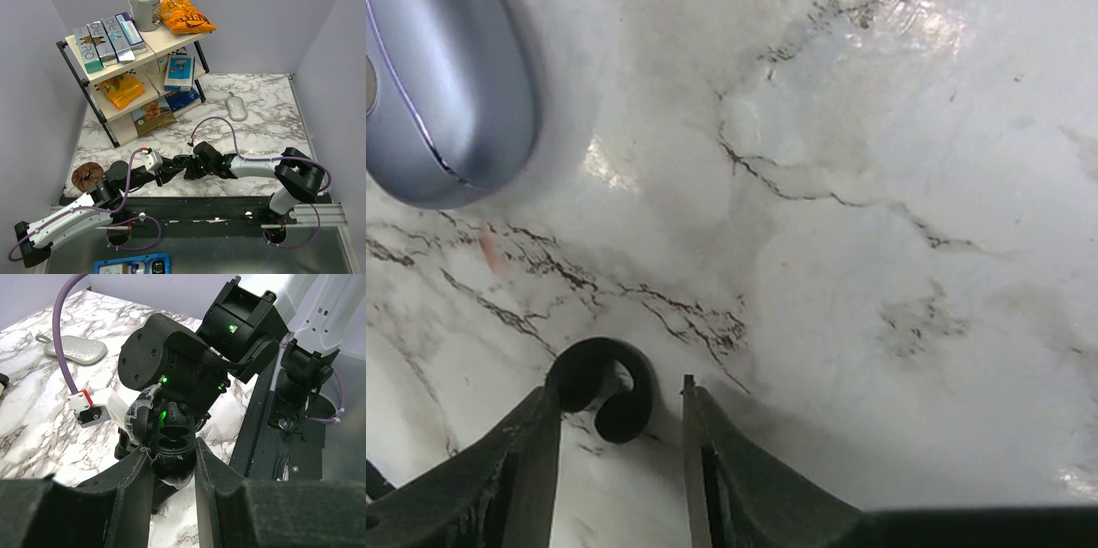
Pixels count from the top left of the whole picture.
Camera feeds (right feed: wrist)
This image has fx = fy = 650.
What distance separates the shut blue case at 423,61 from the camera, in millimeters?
134 mm
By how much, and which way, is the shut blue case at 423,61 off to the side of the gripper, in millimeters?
40 mm to the left
